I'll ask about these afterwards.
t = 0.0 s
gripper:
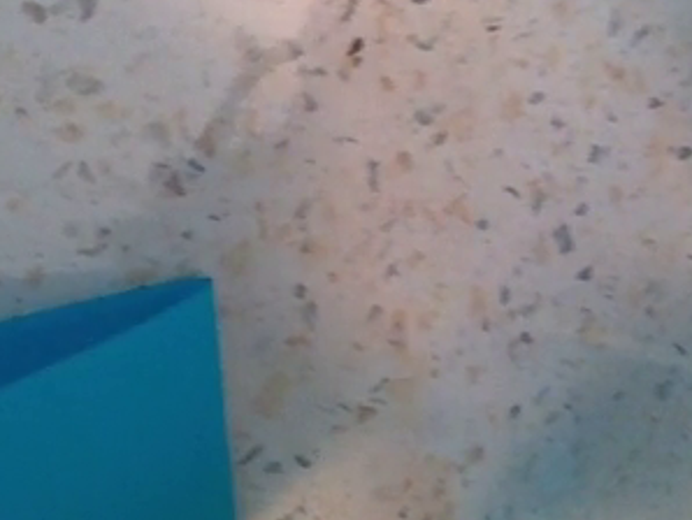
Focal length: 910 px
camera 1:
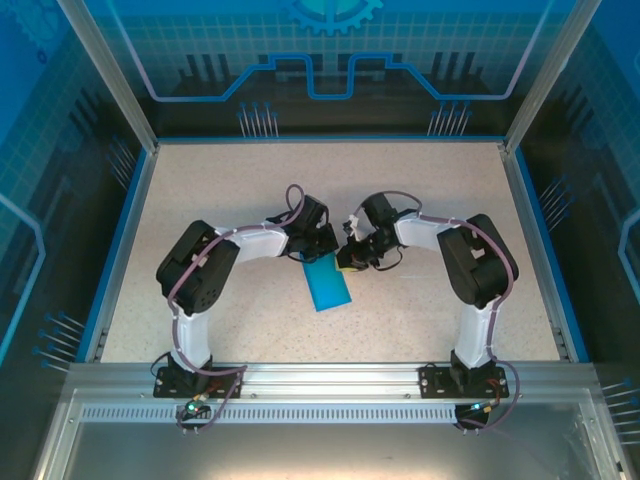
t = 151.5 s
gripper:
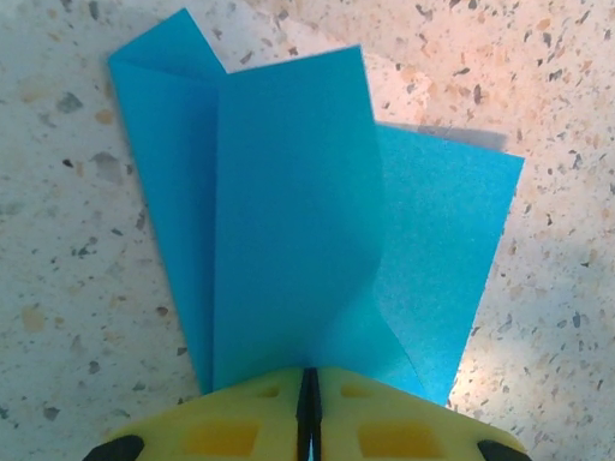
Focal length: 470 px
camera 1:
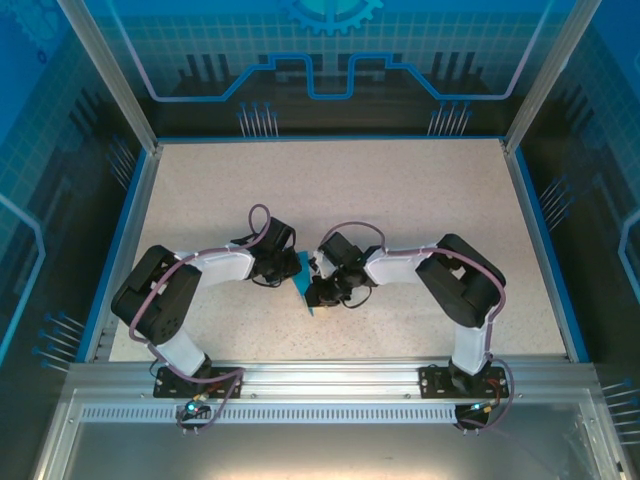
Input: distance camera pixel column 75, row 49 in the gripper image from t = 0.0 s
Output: Approximately 3.2 inches.
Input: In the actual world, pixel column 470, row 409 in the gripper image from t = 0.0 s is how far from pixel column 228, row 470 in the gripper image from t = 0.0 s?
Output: Approximately 1.7 inches.
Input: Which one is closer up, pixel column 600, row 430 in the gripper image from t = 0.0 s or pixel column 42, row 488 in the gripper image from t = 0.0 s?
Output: Pixel column 42, row 488 in the gripper image from t = 0.0 s.
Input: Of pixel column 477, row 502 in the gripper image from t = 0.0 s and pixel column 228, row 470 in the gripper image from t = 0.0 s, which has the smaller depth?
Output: Pixel column 228, row 470 in the gripper image from t = 0.0 s.
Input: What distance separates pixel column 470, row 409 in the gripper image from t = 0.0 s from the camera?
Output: Approximately 4.8 inches.
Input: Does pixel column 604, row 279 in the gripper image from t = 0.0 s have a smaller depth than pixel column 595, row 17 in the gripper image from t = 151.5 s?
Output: No.
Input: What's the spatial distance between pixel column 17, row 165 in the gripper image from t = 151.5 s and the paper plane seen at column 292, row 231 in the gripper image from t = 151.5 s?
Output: Approximately 1.7 inches.
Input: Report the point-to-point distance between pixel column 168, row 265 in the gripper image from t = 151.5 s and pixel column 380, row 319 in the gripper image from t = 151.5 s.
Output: Approximately 1.7 inches.
